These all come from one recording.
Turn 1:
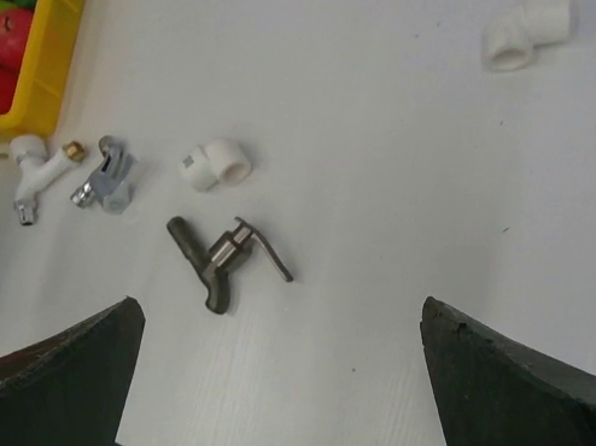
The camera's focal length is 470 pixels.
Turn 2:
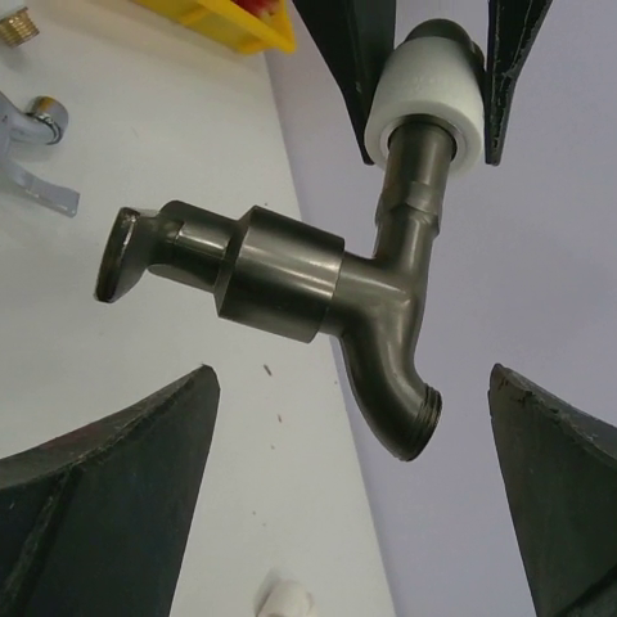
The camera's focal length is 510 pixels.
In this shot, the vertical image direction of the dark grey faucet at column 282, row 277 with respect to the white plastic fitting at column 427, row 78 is down.
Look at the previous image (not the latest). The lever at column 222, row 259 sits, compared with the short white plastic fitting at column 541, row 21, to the left in the photo.
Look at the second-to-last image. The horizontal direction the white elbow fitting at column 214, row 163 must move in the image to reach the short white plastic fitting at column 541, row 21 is right.
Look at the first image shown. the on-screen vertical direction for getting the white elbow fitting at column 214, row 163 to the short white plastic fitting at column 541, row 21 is up
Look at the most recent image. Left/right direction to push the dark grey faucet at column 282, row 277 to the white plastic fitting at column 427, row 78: right.
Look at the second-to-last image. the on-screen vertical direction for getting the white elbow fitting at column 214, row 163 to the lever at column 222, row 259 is down
